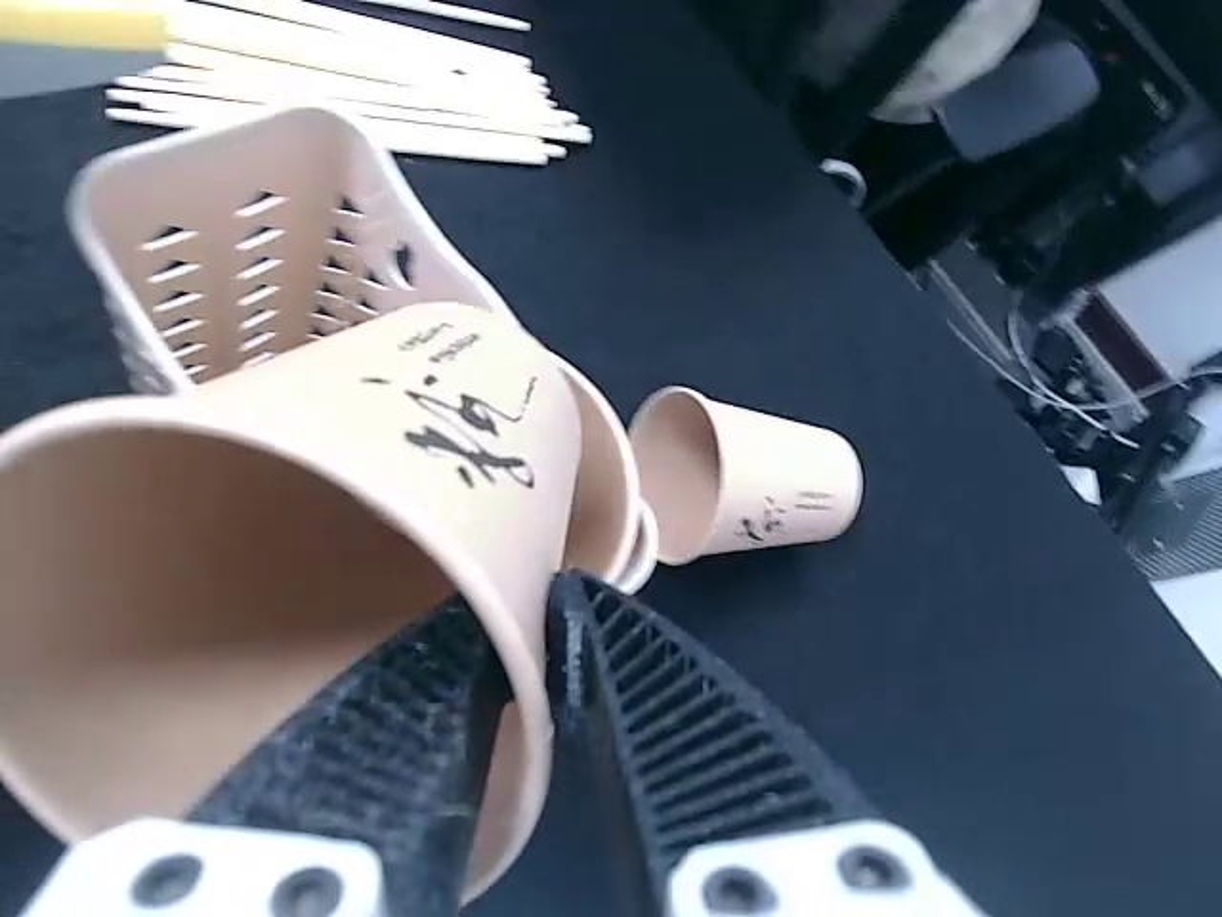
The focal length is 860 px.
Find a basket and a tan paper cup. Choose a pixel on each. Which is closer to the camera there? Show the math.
Basket: pixel (249, 239), depth: about 24.6 cm
Tan paper cup: pixel (736, 478), depth: about 34.5 cm
Depths: 24.6 < 34.5
Answer: basket
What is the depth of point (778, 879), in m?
0.076
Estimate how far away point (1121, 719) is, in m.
0.476
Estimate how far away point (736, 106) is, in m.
0.538
